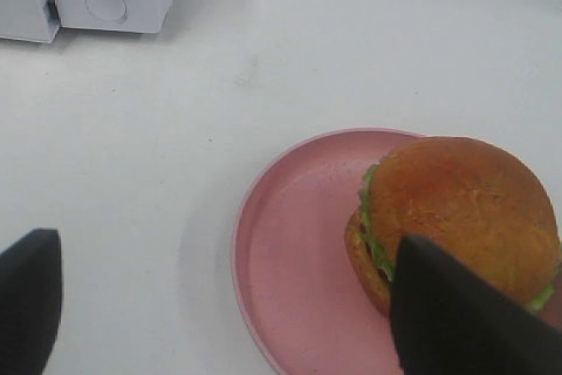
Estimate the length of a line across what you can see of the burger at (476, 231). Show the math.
Physical size ~ 11.7 cm
Opposite edges: (350, 218), (560, 240)
Size in the image = sqrt((560 - 350)**2 + (240 - 218)**2) = 211 px
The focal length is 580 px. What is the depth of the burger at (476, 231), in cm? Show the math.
Depth = focal length * physical size / size in the image = 580 * 11.7 / 211 = 32.2 cm
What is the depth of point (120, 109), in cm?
48.5
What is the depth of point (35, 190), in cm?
43.0
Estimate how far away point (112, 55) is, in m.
0.533
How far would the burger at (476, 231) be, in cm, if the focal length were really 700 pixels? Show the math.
Depth = focal length * physical size / size in the image = 700 * 11.7 / 211 = 38.8 cm
